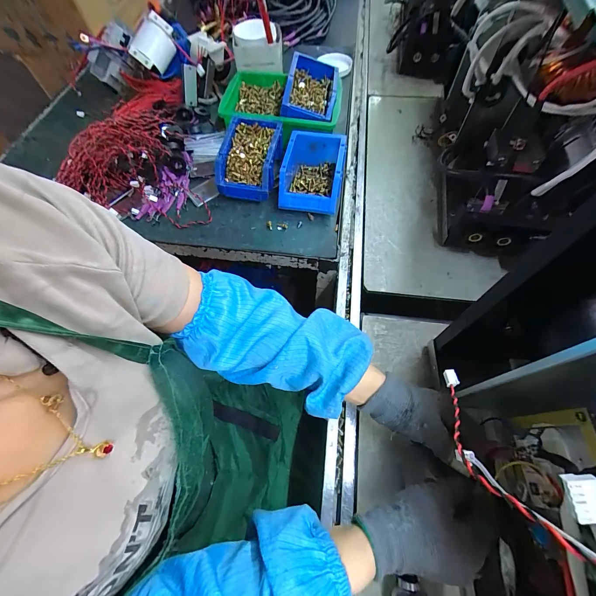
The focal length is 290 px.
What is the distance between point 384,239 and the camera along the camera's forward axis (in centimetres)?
55.6

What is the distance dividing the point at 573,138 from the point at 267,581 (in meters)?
0.743

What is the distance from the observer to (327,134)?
21.92 inches

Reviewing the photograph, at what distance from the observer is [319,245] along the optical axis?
1.712 feet

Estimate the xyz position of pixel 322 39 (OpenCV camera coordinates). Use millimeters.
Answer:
(83, -864, 958)

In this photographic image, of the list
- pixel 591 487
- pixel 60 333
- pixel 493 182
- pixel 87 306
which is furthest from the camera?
pixel 493 182

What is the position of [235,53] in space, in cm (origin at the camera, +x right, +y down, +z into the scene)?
(-14.0, -55.2, 64.6)

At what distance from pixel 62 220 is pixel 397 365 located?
430 millimetres

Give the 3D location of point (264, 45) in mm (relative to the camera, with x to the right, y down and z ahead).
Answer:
(-76, -566, 643)

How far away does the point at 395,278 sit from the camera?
51.9cm

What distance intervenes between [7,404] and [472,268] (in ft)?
1.988

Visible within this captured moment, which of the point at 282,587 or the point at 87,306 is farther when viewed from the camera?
the point at 282,587

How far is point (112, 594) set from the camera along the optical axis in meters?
0.194

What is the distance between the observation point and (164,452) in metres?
0.232

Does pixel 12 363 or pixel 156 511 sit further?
pixel 156 511

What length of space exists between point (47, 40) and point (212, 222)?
914mm

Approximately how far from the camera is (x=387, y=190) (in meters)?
0.617

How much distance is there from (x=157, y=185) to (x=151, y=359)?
446 mm

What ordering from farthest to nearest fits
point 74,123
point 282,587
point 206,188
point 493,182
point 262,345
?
point 74,123
point 206,188
point 493,182
point 262,345
point 282,587

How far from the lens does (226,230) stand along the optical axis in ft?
1.779

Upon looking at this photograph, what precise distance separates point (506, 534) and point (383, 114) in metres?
0.911

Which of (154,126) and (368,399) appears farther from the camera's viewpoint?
(154,126)

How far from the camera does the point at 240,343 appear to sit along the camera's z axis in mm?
316
